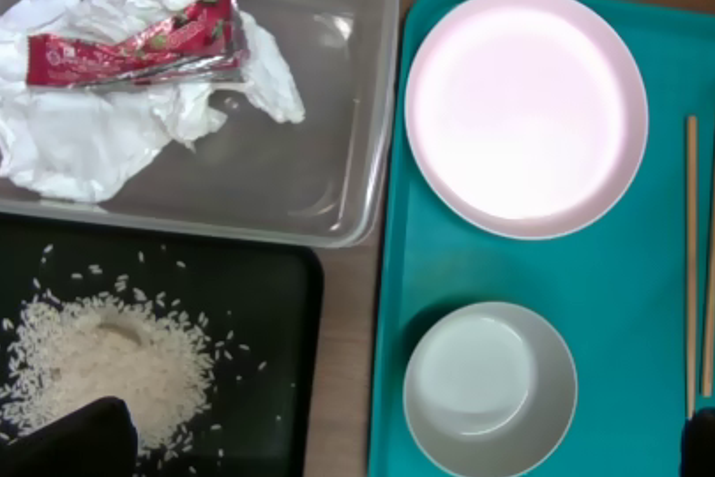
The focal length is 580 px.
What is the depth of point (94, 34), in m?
0.360
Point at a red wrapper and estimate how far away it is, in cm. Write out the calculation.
Position in the image: (135, 52)
Edges: (27, 82), (241, 32)
Apparent span = √((241 − 27)² + (82 − 32)²) = 220 px
Physical span ≈ 13.3 cm
Distance from the camera = focal length × physical span ÷ apparent span = 580 × 13.3 ÷ 220 = 35.1 cm
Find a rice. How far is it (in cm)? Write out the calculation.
Position in the image: (110, 370)
Edges: (18, 355), (208, 386)
Apparent span = √((208 − 18)² + (386 − 355)²) = 193 px
Physical span ≈ 12.6 cm
Distance from the camera = focal length × physical span ÷ apparent span = 580 × 12.6 ÷ 193 = 37.9 cm
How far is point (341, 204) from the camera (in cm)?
42.1
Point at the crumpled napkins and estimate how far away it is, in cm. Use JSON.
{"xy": [75, 138], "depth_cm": 37.4}
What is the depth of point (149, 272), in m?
0.396
